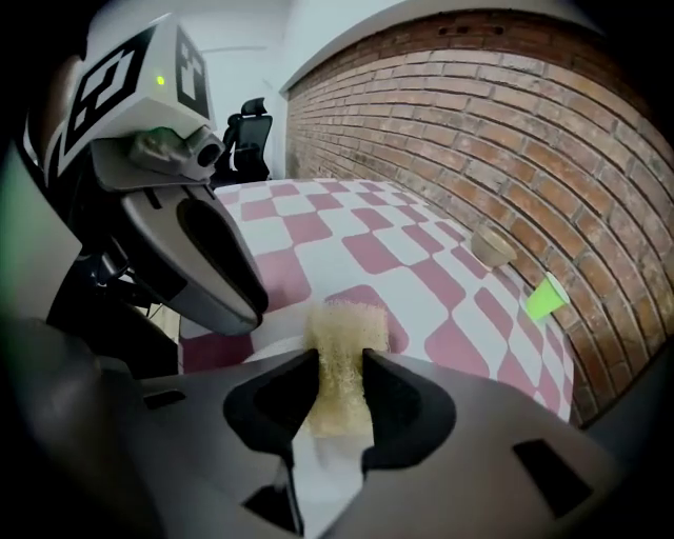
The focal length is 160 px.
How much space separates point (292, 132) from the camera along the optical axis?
1601 mm

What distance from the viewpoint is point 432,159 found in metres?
0.419

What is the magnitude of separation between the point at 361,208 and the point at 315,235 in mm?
155

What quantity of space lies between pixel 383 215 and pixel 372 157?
0.520 meters

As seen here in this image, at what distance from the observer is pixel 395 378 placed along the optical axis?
62 mm

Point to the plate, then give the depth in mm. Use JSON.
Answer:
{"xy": [290, 345], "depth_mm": 131}

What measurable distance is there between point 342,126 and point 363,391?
1169 mm

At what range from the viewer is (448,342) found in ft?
0.486

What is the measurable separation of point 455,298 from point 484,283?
112mm

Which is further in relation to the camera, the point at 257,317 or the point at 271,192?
the point at 271,192

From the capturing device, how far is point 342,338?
0.371ft

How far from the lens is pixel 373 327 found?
0.395 feet

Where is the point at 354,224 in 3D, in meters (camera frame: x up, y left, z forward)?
(0.085, -0.028, 0.284)

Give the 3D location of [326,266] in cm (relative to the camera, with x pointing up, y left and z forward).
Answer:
(0.6, 1.5, 19.9)

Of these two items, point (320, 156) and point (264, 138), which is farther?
point (264, 138)

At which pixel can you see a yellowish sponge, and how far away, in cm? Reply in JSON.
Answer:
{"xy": [341, 335], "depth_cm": 11.4}

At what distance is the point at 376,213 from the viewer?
13.31 inches

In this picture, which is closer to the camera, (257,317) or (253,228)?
(257,317)

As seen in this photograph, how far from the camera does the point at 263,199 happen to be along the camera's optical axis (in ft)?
1.030
